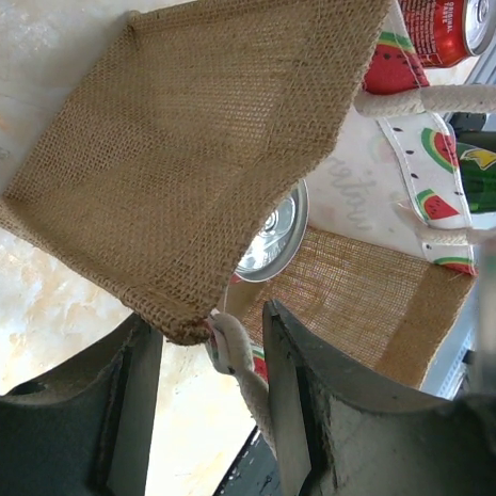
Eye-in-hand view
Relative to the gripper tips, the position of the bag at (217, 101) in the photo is higher.
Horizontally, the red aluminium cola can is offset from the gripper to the right.
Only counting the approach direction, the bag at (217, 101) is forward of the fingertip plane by 0.070 m.
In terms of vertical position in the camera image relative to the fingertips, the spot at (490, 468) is further down.
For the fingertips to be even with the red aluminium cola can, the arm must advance 0.188 m.
